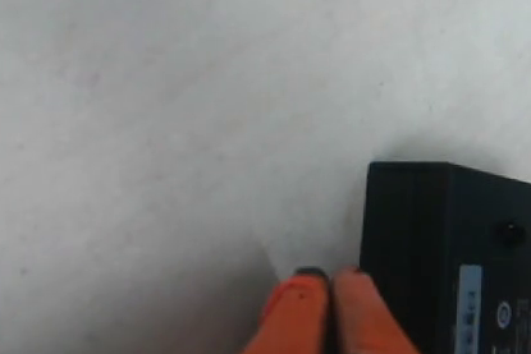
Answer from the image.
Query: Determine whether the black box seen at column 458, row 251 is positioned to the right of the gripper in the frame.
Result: yes
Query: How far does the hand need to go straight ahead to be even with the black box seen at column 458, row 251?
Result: 1.7 cm or so.
